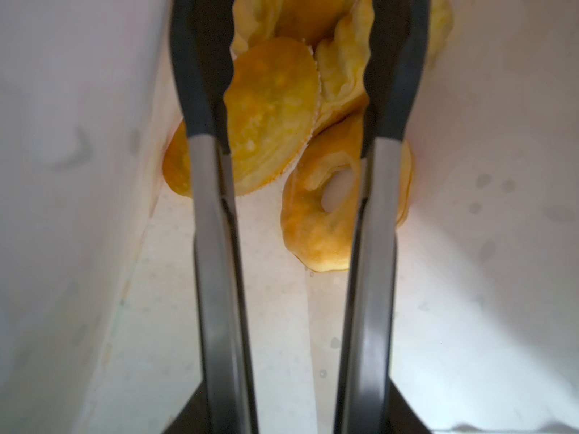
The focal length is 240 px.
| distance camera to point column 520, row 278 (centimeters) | 13 |
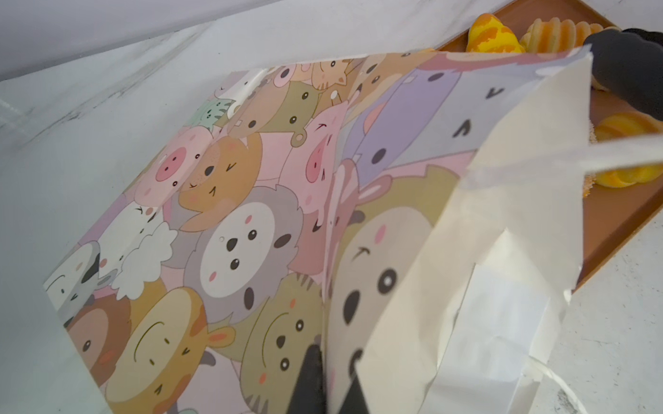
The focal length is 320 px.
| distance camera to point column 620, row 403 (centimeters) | 28 |
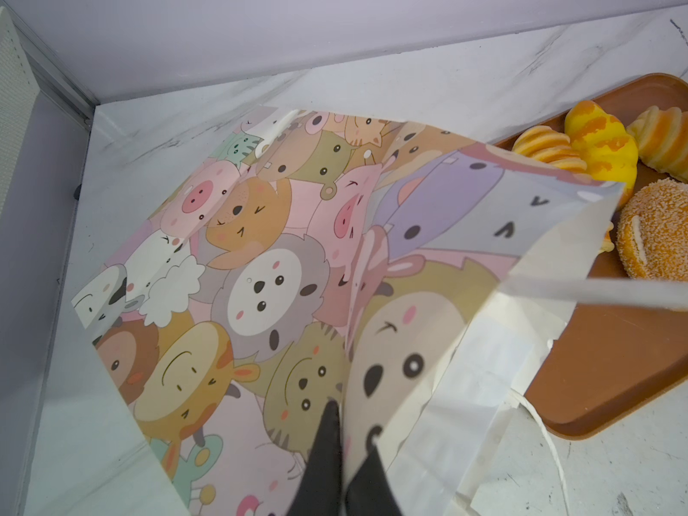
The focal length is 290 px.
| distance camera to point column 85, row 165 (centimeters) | 38 |
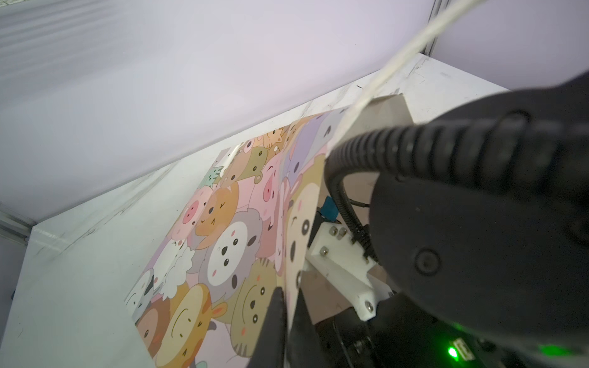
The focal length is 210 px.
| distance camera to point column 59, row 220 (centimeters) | 43 |
